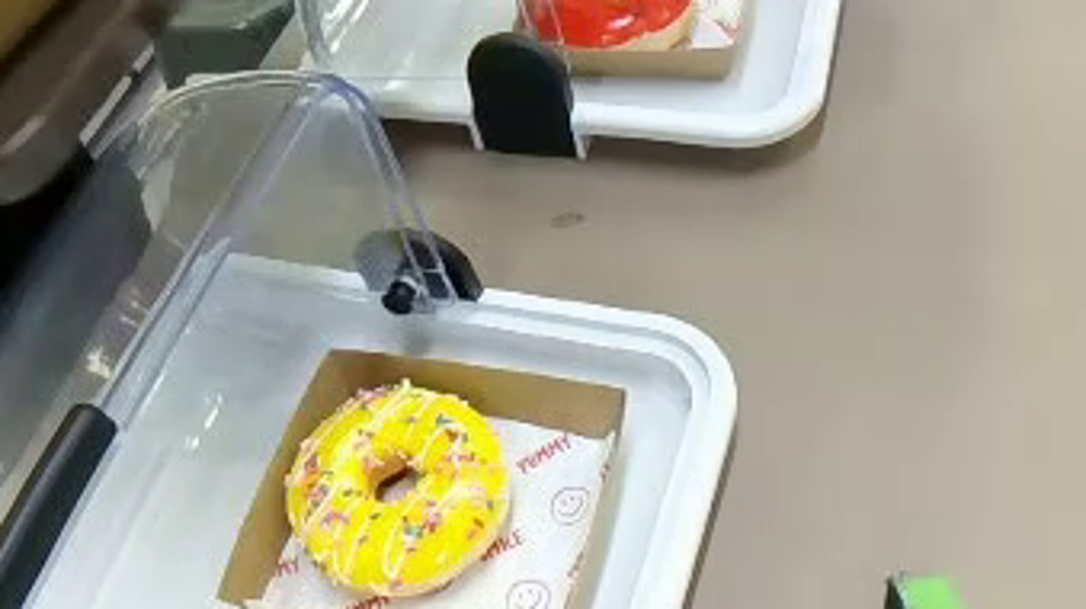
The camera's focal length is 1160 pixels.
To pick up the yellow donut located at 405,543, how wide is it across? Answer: About 90 millimeters across.
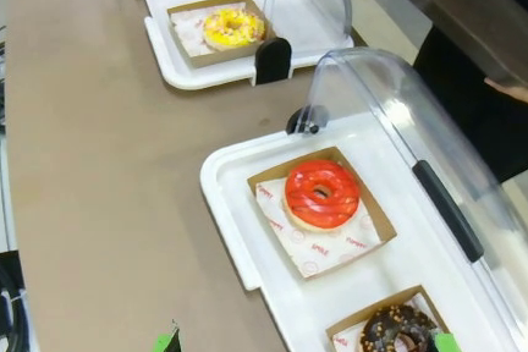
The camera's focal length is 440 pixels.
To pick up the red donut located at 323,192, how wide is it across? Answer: About 87 millimeters across.
